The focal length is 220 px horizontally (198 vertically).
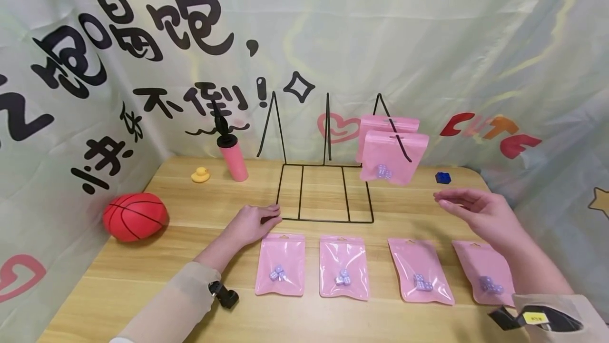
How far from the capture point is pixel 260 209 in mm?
524

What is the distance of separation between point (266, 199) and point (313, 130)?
0.815 feet

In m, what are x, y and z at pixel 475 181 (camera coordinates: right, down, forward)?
(0.511, 0.033, 0.651)

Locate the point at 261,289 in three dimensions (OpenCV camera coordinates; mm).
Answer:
(-82, 269, 459)

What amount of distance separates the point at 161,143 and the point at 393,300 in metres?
0.761

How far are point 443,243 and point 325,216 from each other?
28.5cm

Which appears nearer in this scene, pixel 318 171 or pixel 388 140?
pixel 388 140

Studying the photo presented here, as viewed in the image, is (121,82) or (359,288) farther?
(121,82)

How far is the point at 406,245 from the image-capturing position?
52.1 cm

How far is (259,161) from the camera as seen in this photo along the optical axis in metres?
0.714

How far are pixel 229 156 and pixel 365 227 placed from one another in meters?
0.404

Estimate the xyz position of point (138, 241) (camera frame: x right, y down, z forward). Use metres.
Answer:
(-0.391, 0.188, 0.538)

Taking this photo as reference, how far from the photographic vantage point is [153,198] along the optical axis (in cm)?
52.4

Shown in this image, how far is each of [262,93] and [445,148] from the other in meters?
0.517

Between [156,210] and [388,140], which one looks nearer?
[388,140]

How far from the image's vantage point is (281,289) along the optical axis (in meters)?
0.457

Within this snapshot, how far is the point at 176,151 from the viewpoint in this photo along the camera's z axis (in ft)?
2.361

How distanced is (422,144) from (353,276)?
1.072 feet

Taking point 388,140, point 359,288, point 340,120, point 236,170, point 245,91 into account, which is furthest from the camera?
point 236,170

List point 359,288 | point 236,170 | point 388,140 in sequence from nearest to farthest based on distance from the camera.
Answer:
point 388,140 < point 359,288 < point 236,170

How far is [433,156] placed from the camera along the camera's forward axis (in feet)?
2.141

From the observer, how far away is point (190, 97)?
0.541m

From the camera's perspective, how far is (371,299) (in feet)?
1.470
